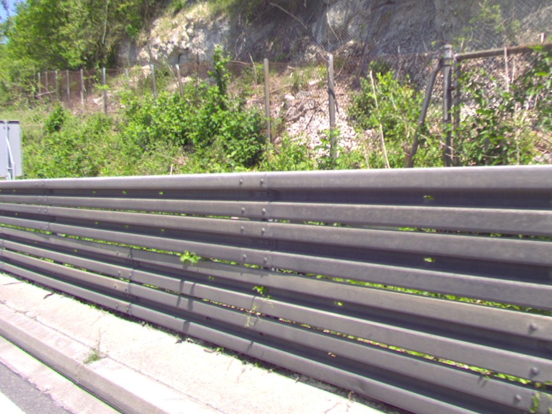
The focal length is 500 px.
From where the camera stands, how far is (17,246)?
23.9 ft

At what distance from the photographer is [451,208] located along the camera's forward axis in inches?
93.2

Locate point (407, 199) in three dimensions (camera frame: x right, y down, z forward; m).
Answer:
(0.68, -0.03, 2.57)

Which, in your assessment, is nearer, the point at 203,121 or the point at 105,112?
the point at 203,121

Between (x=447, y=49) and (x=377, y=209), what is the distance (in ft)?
8.52

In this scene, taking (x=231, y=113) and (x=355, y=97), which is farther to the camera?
(x=231, y=113)

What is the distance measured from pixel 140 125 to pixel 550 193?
39.5 feet

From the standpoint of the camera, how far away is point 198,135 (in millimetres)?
10840

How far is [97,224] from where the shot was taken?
5.38 metres

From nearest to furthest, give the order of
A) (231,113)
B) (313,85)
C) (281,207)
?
(281,207)
(231,113)
(313,85)

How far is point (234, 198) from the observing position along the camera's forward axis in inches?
141

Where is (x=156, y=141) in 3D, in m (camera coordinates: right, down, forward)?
(-3.05, -1.67, 13.41)

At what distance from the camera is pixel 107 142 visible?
48.5ft

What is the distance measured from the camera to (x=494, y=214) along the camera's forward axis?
222 cm

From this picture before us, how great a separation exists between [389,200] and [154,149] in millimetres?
9389

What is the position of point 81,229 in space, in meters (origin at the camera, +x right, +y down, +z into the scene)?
(-2.04, 0.22, 5.62)

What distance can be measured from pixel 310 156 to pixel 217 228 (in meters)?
1.64

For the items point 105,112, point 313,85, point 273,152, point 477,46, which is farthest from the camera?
point 105,112

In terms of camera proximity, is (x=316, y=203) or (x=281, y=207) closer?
(x=316, y=203)

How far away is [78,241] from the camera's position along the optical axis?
797cm

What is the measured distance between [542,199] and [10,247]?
289 inches

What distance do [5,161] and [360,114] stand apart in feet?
26.8

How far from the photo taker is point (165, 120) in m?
12.4
